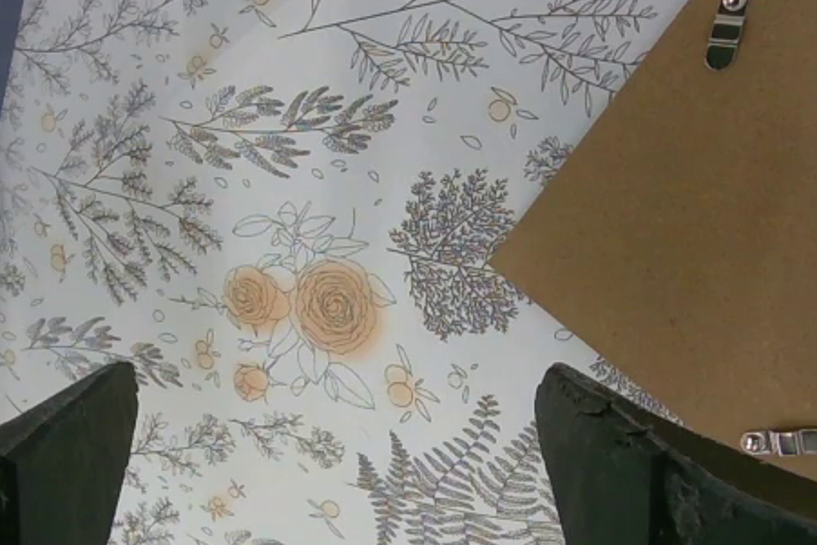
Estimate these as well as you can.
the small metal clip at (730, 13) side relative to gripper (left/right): right
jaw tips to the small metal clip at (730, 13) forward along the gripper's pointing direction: 11.0 cm
